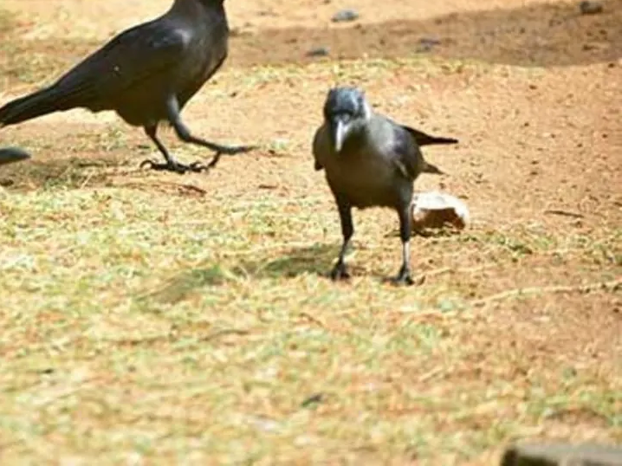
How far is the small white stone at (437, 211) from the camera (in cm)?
1314.8
